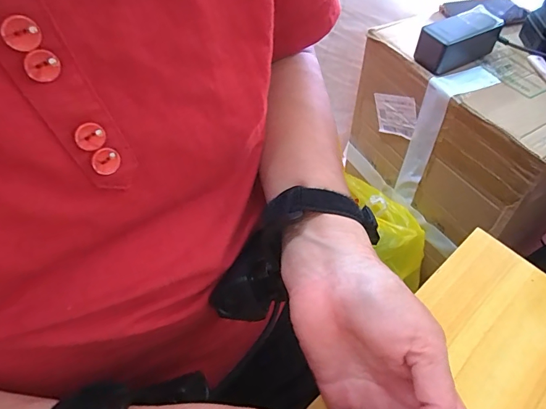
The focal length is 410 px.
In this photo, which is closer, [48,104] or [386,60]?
[48,104]

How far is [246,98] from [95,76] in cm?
8.4

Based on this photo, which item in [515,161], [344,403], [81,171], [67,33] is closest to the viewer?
[67,33]

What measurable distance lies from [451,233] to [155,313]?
0.527 metres

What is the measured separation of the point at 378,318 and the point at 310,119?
15.7 cm

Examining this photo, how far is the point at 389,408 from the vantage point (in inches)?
8.91

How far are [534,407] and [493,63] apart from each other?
0.496 m

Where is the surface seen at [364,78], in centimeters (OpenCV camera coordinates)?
(15.7, -21.5, 67.8)

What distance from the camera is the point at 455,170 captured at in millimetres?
577

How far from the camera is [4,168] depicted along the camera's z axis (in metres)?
0.185

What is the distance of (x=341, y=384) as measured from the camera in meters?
0.233

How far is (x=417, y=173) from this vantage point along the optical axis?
64.4cm

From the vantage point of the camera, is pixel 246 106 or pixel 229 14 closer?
pixel 229 14

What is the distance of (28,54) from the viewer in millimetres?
174

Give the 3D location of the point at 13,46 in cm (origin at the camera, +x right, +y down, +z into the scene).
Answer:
(-9.6, -6.0, 17.0)

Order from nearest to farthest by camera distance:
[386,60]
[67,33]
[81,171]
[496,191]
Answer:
1. [67,33]
2. [81,171]
3. [496,191]
4. [386,60]

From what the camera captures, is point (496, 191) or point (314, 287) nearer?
point (314, 287)

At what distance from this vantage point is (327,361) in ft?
0.743

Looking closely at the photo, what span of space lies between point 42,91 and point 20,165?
0.032 m

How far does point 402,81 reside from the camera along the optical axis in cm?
59.7

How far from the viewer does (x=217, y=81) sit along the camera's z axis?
230 mm

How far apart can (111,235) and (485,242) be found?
296 mm

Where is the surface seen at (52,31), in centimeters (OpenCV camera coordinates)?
(-8.6, -6.9, 17.7)
